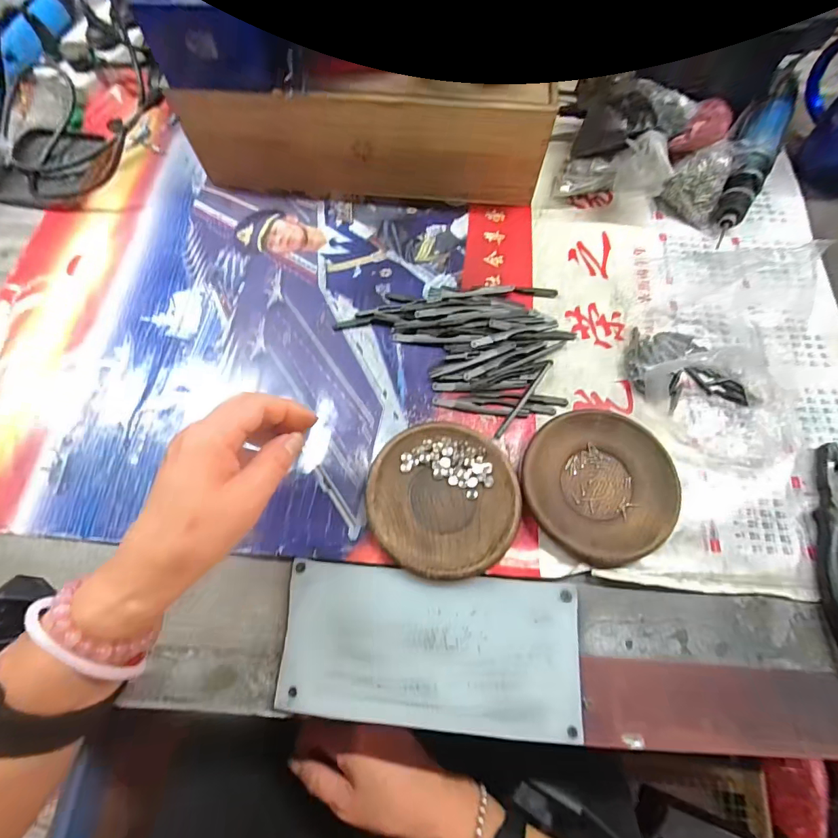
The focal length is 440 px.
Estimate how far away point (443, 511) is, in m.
0.321
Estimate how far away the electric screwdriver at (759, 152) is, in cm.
45.1
